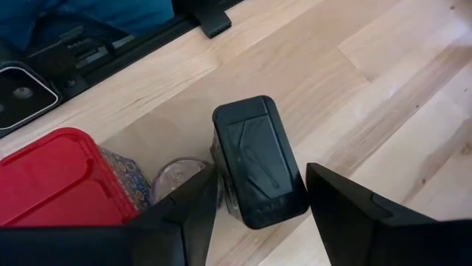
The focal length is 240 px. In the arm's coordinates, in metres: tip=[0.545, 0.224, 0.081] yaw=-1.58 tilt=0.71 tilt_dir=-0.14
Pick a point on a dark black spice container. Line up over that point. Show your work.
Dark black spice container: at (266, 195)
Going straight down, the gripper lands at: (259, 173)
Offset right in the picture ~ 0.002 m
Offset up in the picture ~ -0.010 m
Picture right, in the arm's axes = (cos(yaw), sin(yaw)) = (cos(-1.58), sin(-1.58)) = (-0.009, -1.000)
Picture up, in the arm's axes = (-sin(yaw), cos(yaw)) = (1.000, -0.009)
Move = offset right * picture right + offset up * picture up = 0.002 * (-0.009, -1.000) + (-0.010) * (1.000, -0.009) = (-0.010, -0.002) m
Goal = tip + move = (0.545, 0.224) + (-0.010, -0.002) = (0.535, 0.222) m
Distance to move = sqrt((-0.010)**2 + (-0.002)**2) = 0.010 m
Lined up to begin with (within 0.02 m)? 0.010 < 0.02, so yes
